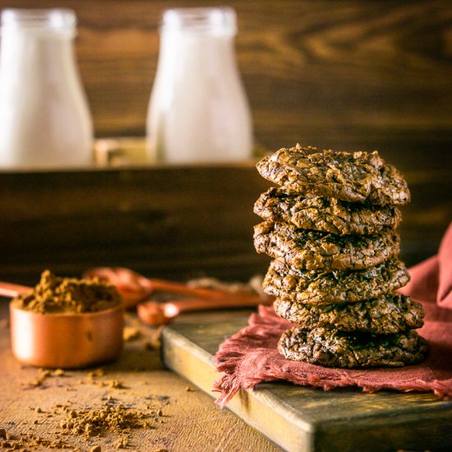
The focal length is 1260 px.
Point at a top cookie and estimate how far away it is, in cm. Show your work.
Location: (335, 176)
Endpoints: (258, 163), (408, 189)
Size in pixels = √((408 − 258)² + (189 − 163)²) = 152 px
Physical size ≈ 7.9 cm
Depth = focal length × physical size / size in pixels = 1260 × 7.9 / 152 = 65.5 cm
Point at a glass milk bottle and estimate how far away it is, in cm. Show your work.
Location: (198, 91)
Endpoints: (198, 9), (198, 162)
Size in pixels = 162 − 9 = 153 px
Physical size ≈ 11.5 cm
Depth = focal length × physical size / size in pixels = 1260 × 11.5 / 153 = 94.7 cm
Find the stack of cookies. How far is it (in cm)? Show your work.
Location: (338, 258)
Endpoints: (308, 148), (366, 366)
Size in pixels = √((366 − 308)² + (366 − 148)²) = 226 px
Physical size ≈ 11.8 cm
Depth = focal length × physical size / size in pixels = 1260 × 11.8 / 226 = 65.8 cm
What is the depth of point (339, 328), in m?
0.659
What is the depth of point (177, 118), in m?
0.947
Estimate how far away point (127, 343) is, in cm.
81.0
